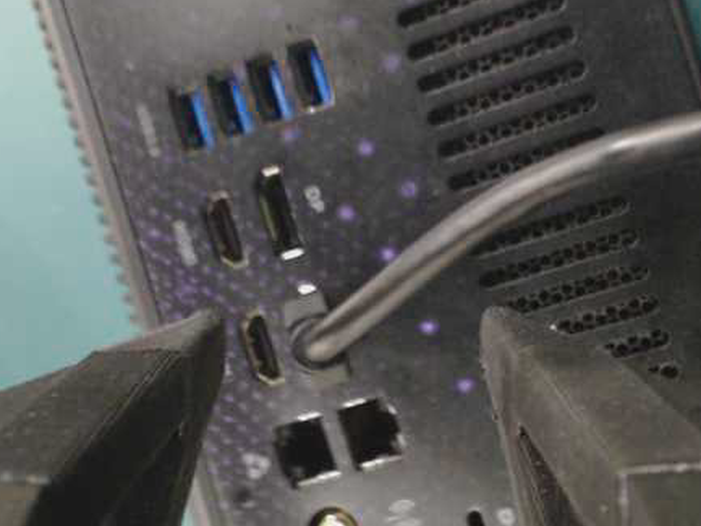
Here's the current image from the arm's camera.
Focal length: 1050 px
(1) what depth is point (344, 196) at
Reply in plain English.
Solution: The estimated depth of point (344, 196) from the camera is 19.3 centimetres.
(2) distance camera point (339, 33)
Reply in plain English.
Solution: Point (339, 33) appears at a camera distance of 19.2 centimetres.
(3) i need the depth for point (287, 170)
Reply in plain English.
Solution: From where the picture was taken, point (287, 170) is about 19.5 centimetres away.
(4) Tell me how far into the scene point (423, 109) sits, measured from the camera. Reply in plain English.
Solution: The camera sees point (423, 109) at a depth of 19.0 centimetres.
